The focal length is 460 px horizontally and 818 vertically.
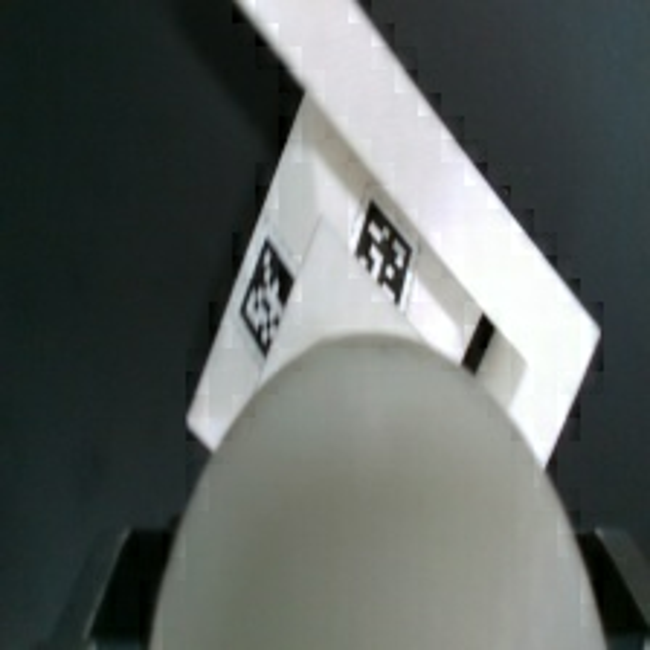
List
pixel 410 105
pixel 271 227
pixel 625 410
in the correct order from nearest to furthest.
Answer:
pixel 410 105 < pixel 271 227 < pixel 625 410

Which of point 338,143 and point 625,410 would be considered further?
point 625,410

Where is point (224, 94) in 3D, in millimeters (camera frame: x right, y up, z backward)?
(-41, 49, -178)

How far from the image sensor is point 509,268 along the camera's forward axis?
0.532ft

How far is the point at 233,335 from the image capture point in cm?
17.8

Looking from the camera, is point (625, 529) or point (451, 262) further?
point (625, 529)

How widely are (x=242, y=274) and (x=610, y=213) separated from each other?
0.153 metres

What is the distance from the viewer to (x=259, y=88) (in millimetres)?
178

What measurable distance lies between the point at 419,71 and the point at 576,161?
2.71 inches

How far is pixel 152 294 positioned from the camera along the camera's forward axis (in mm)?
187

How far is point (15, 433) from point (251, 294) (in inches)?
4.20

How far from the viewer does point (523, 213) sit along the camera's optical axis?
190 millimetres

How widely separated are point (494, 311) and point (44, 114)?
6.84 inches

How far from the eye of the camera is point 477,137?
185 mm

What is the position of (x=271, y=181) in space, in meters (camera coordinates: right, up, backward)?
(-0.023, 0.031, -0.183)

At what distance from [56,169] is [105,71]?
0.030 m

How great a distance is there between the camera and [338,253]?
0.414 ft

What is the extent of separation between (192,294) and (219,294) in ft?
0.035

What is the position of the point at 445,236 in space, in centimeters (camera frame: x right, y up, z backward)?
(4.0, 1.6, -15.9)

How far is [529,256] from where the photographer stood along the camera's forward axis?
0.532ft

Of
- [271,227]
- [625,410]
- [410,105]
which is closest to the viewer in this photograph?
[410,105]

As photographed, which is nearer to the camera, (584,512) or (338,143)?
(338,143)

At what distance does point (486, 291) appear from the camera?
163 millimetres
